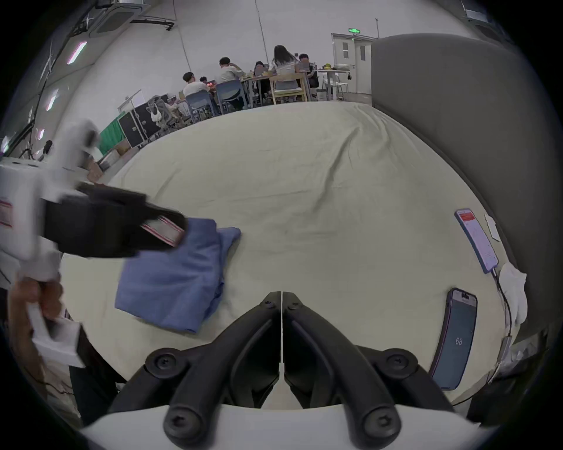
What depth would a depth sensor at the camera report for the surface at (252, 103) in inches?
~109.7 in

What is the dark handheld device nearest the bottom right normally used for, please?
Making calls and using apps.

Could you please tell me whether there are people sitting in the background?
Yes, several people are sitting around tables in the background.

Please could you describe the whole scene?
A black gripper reaches over a large surface covered with a pale cloth, on which a folded blue fabric item lies to the left and two phone-like devices lie to the right. A blurred white and black device, with a hand near it, comes in from the left. In the background, people sit around tables in a room with white walls.

